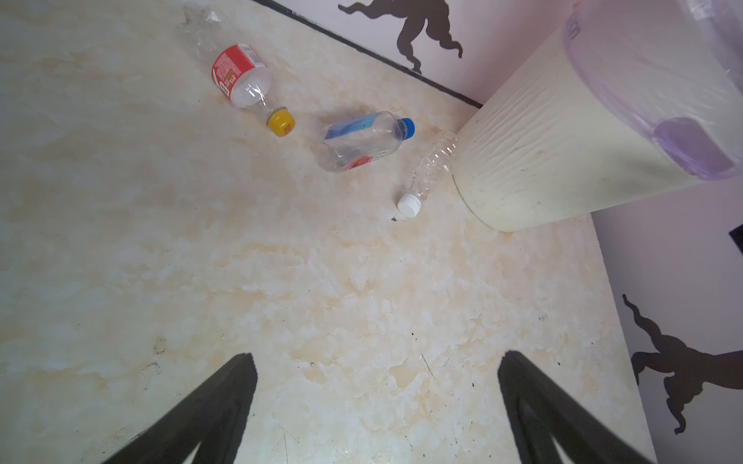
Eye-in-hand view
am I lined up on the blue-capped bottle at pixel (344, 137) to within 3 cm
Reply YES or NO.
NO
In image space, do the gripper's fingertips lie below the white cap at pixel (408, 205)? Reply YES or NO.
YES
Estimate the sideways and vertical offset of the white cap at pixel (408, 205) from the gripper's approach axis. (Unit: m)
0.050 m to the right, 0.061 m down
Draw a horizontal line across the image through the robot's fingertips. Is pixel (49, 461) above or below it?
below
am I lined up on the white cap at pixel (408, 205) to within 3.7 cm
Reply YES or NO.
NO
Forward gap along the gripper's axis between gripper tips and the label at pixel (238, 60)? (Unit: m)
0.272 m
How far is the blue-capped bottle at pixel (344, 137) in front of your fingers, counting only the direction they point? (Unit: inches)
11.2 in
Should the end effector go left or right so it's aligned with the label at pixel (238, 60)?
left
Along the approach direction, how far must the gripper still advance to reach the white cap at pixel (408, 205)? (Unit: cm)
28.4 cm
